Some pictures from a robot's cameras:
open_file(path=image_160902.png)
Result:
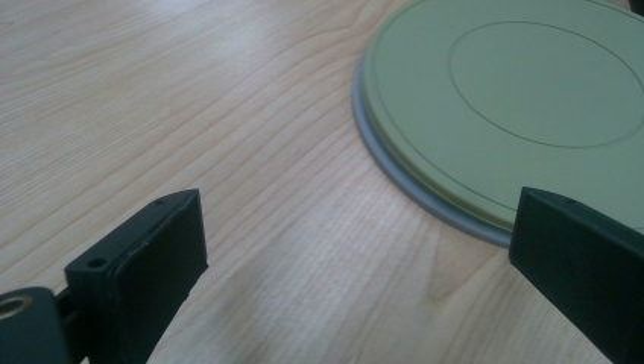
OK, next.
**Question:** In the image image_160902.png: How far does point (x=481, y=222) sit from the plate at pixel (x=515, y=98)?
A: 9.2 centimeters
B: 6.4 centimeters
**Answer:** B

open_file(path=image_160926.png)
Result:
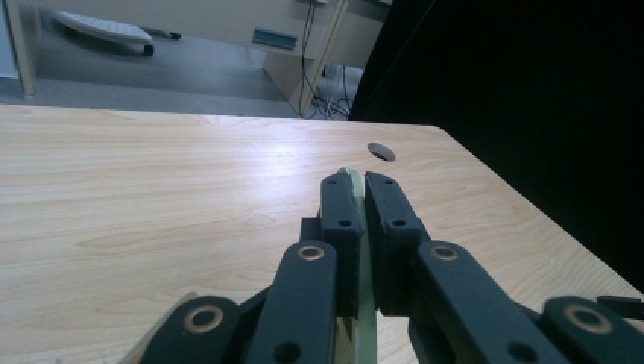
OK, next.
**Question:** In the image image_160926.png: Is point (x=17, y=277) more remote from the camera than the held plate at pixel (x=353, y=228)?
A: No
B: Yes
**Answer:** B

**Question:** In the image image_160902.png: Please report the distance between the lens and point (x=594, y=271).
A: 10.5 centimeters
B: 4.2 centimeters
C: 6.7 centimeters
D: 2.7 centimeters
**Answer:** C

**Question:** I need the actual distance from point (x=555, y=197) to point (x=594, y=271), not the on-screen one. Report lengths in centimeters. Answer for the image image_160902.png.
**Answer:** 1.9 centimeters

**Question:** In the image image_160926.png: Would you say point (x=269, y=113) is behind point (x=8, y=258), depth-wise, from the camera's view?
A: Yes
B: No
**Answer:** A

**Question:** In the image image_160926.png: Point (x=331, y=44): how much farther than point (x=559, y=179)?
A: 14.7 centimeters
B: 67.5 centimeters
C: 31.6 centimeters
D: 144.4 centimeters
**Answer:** B

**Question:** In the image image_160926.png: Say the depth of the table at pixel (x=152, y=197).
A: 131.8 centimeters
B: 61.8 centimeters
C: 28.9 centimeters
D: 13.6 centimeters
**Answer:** C

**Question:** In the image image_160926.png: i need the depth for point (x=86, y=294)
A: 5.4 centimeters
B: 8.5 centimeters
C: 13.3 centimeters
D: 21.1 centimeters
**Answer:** D

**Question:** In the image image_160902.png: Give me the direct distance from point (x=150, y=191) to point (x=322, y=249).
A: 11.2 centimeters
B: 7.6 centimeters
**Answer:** B

